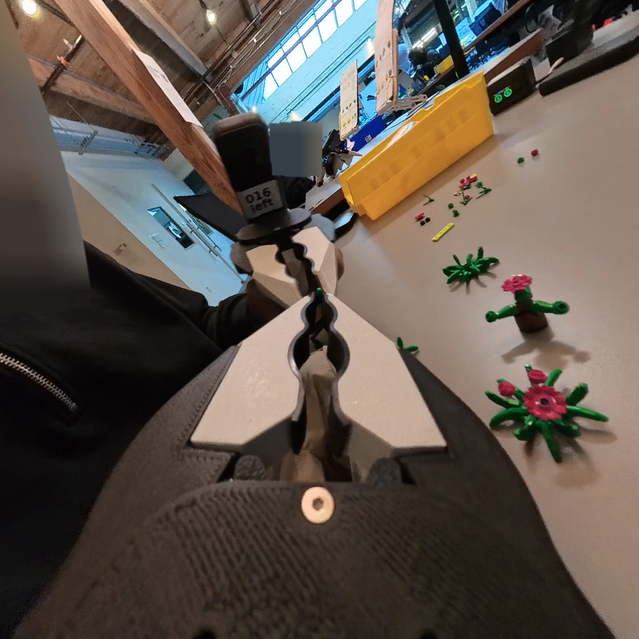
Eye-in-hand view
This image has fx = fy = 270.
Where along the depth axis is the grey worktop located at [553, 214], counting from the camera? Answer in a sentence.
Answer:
The grey worktop located at [553, 214] sits 9.6 inches from the camera.
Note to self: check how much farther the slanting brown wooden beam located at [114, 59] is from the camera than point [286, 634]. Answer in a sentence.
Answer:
The distance from the camera to the slanting brown wooden beam located at [114, 59] minus the distance to point [286, 634] comes out to 58.1 inches.
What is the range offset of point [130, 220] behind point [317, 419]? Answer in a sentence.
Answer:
From the camera, point [130, 220] is more distant than point [317, 419] by 139.4 inches.
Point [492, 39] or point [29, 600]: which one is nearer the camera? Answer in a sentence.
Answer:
Weighing point [492, 39] against point [29, 600] for camera distance, the nearer is point [29, 600].
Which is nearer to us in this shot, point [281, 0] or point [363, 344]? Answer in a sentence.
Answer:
Of point [281, 0] and point [363, 344], nearest the camera position is point [363, 344].
